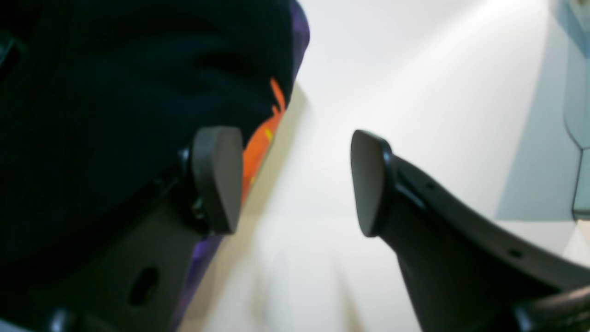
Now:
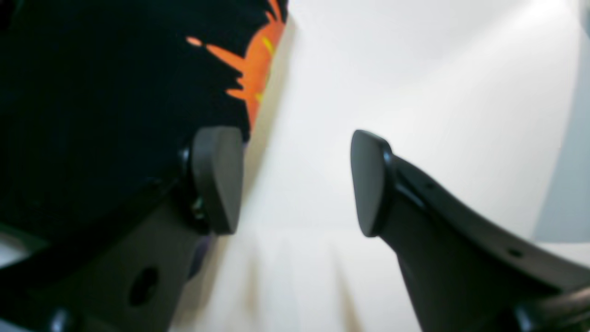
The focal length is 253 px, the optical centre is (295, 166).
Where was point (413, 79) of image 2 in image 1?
[381, 72]
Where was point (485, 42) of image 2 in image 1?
[449, 35]
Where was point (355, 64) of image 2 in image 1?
[325, 59]
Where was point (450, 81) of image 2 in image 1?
[417, 73]
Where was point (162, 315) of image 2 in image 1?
on the gripper
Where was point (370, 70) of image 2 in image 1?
[340, 64]
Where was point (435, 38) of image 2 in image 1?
[401, 32]
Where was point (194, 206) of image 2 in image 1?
on the gripper
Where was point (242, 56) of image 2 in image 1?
moved
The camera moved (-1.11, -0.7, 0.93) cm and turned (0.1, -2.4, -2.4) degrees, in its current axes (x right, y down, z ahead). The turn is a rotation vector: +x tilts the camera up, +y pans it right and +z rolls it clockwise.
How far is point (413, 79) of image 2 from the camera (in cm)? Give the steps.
Match in image 1: (381, 72)
Lens distortion: small
With the camera's turn undone = (381, 72) rotated by (-0.1, 2.4, 2.4) degrees = (397, 75)
Shift in x = 397 - 413 = -16 px
Pixels from centre = 397 - 295 = 102 px
Depth = (focal length × move right - pixels from centre × move ahead) / shift = (253 × (-1.11) - 102 × 0.93) / (-16) = (-280.83 - 94.86) / (-16) = -375.69 / (-16) = 23.5 cm
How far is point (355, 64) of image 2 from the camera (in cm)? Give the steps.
Match in image 1: (325, 59)
Lens distortion: small
With the camera's turn undone = (325, 59) rotated by (-0.1, 2.4, 2.4) degrees = (340, 60)
Shift in x = 340 - 355 = -15 px
Pixels from centre = 340 - 295 = 45 px
Depth = (focal length × move right - pixels from centre × move ahead) / shift = (253 × (-1.11) - 45 × 0.93) / (-15) = (-280.83 - 41.85) / (-15) = -322.68 / (-15) = 21.5 cm
